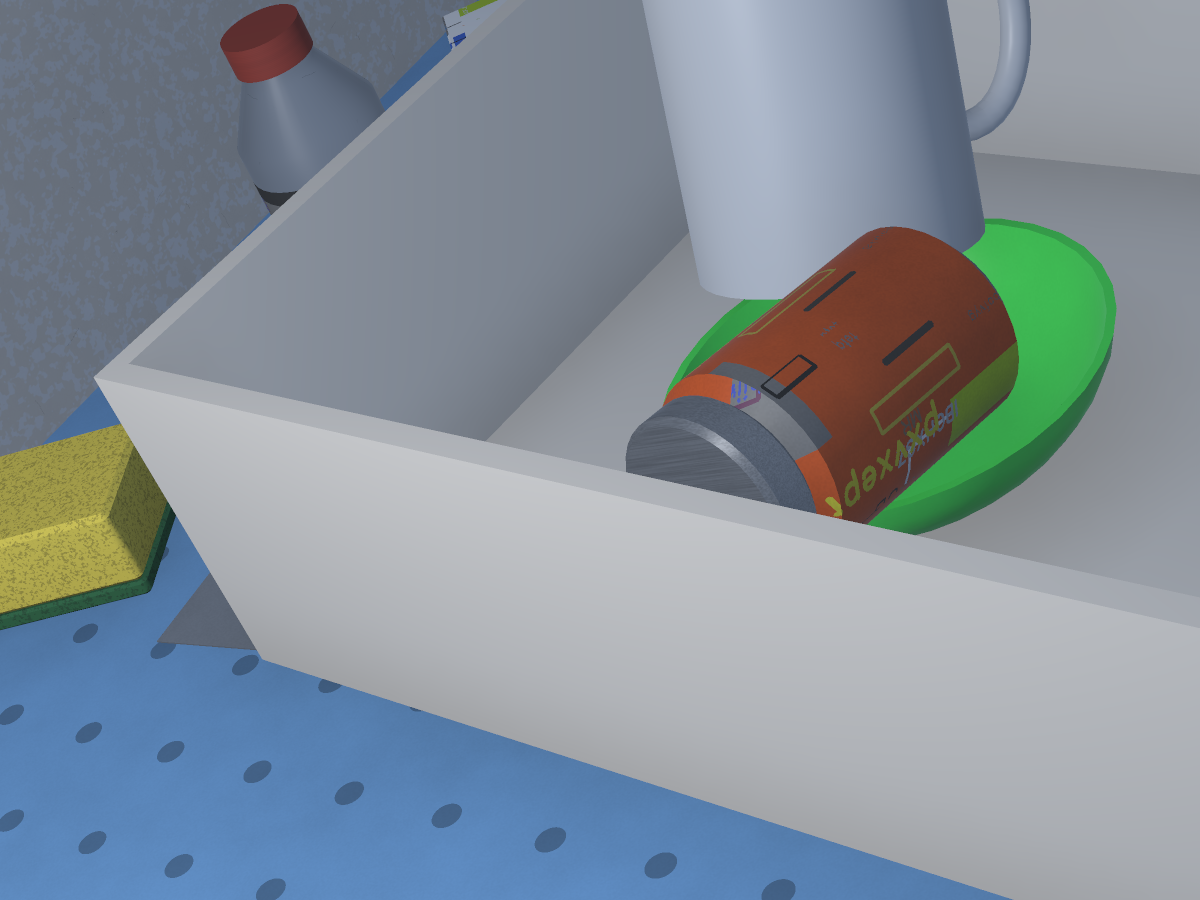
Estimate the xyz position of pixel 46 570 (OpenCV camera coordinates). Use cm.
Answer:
(-19.2, 4.2, 98.3)

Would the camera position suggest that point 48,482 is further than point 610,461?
Yes

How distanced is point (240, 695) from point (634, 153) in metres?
0.241

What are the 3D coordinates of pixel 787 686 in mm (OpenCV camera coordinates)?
(48, 60, 721)

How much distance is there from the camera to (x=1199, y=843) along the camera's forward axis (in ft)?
2.131

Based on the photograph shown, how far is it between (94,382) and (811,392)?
31.30 inches

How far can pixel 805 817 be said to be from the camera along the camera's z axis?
30.03 inches

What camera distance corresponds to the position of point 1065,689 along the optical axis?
0.642 m

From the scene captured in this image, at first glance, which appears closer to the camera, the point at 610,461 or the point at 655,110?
the point at 610,461

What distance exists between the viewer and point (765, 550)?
0.683 meters

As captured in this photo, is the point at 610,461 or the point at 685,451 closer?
the point at 685,451

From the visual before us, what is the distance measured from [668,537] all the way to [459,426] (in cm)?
26.6

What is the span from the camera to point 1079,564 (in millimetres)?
808

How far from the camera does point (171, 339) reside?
87.1 cm

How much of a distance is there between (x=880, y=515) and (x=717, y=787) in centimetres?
9.0

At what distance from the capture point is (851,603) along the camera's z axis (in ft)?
2.214

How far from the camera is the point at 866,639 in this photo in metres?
0.682
